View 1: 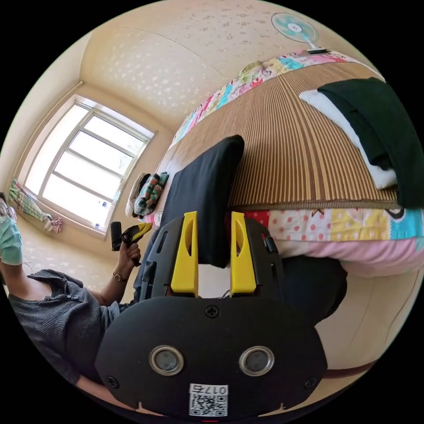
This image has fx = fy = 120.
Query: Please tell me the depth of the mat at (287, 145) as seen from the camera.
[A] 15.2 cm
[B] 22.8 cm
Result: B
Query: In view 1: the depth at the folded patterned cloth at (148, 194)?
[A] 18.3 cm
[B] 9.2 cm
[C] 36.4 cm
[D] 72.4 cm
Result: D
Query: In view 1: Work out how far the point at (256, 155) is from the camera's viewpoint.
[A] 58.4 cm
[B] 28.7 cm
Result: B
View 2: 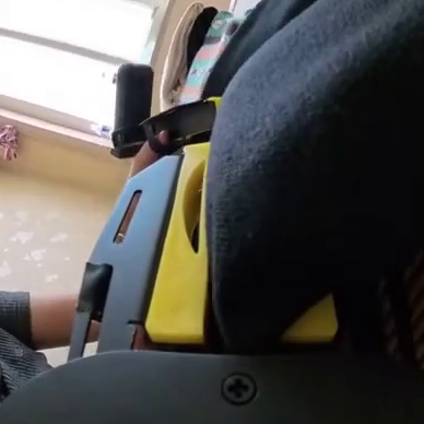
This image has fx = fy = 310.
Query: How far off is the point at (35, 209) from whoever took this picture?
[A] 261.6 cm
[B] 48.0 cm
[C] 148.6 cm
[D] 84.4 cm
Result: C
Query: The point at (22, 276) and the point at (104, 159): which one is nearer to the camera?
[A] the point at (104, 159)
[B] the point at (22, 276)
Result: B
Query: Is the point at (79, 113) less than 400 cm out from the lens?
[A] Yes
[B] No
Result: A
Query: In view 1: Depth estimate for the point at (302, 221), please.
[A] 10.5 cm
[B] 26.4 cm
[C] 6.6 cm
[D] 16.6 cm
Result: D
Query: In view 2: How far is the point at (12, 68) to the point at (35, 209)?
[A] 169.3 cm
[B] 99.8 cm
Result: B
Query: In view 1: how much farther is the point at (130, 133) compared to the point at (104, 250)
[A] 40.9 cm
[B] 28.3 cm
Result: B
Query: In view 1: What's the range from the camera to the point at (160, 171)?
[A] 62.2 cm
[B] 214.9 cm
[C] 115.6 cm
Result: C
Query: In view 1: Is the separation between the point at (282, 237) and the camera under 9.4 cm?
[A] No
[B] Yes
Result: A
